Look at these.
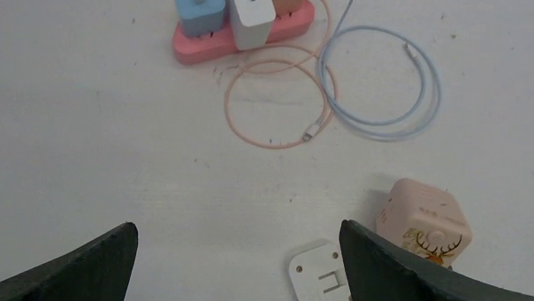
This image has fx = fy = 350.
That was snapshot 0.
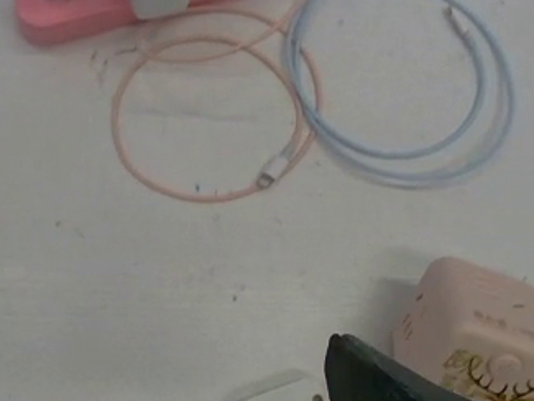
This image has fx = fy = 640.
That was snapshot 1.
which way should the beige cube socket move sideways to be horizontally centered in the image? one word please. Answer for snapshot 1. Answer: left
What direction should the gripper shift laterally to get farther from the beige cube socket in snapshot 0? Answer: left
